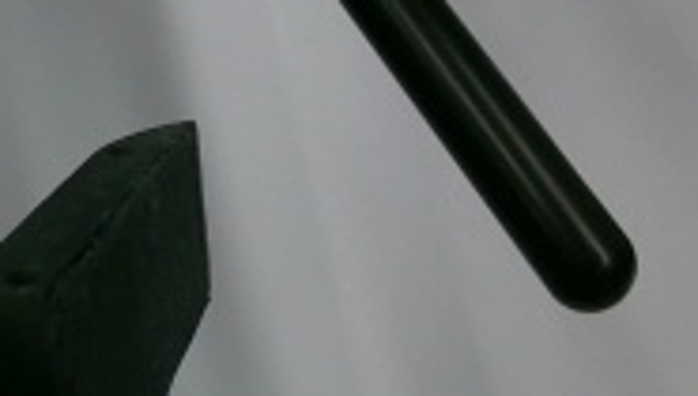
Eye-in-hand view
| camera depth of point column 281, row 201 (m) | 0.21 |
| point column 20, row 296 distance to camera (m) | 0.07 |
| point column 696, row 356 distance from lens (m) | 0.23 |
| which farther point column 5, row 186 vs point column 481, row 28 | point column 481, row 28 |
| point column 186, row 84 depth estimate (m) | 0.20 |
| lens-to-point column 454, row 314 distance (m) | 0.21 |
